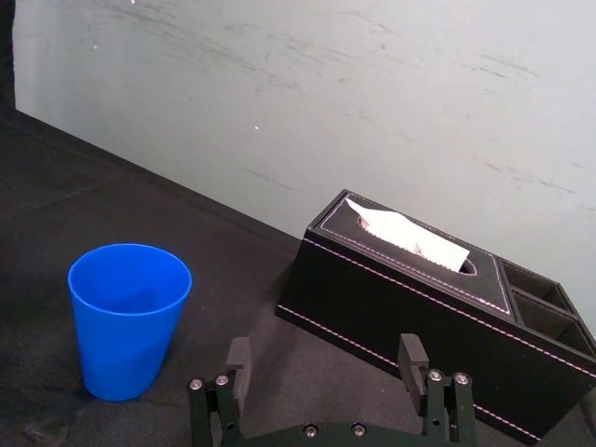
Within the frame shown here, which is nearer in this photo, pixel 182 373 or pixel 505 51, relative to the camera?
pixel 182 373

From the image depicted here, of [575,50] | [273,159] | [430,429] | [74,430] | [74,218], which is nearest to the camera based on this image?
[430,429]

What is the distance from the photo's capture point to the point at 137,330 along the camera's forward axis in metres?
0.189

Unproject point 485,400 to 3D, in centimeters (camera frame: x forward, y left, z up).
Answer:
(29.6, -15.0, -14.0)

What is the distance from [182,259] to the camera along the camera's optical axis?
36.3 centimetres

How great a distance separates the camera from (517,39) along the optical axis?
1.728 ft

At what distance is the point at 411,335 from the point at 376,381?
156 millimetres

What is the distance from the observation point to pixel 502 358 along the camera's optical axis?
0.913ft

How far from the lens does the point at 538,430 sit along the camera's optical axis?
11.42 inches

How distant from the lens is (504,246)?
63.1 cm

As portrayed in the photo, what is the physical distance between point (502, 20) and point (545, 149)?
0.663 feet

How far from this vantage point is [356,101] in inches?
24.73

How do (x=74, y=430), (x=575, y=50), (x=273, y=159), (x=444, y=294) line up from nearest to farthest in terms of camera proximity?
(x=74, y=430)
(x=444, y=294)
(x=575, y=50)
(x=273, y=159)

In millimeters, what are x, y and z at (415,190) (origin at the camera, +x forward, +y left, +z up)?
(648, -202, 69)

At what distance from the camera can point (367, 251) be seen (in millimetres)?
291

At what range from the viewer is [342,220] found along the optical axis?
1.070 feet

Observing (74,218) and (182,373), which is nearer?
(182,373)

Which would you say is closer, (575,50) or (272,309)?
(272,309)

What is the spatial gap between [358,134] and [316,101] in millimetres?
97

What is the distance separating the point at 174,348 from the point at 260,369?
6.6 cm

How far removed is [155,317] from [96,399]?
82mm

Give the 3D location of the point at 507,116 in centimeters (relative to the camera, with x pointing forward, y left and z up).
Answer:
(56.2, -31.9, 17.4)

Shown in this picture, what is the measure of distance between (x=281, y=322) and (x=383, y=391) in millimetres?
102
